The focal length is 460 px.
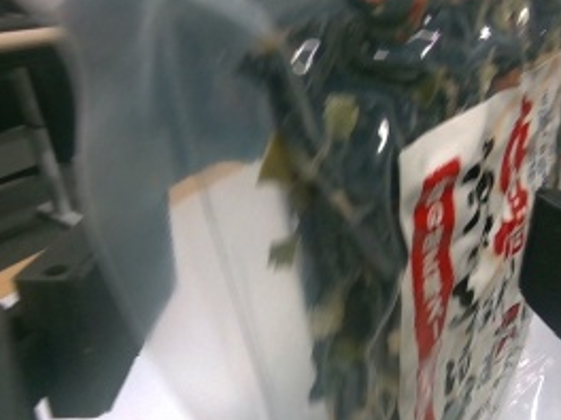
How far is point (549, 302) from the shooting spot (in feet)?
0.319

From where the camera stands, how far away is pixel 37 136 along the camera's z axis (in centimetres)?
171.4

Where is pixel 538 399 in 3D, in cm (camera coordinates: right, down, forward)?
(17.8, 13.1, 29.9)

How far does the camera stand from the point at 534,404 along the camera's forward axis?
0.296 m

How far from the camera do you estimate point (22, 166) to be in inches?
69.34

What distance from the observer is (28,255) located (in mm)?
1712

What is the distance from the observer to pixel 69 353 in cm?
7.5

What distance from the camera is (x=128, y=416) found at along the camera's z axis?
1.015 feet

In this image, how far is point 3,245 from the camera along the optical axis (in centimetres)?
177.8

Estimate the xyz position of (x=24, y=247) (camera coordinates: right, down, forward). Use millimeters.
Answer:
(-937, 138, 1761)
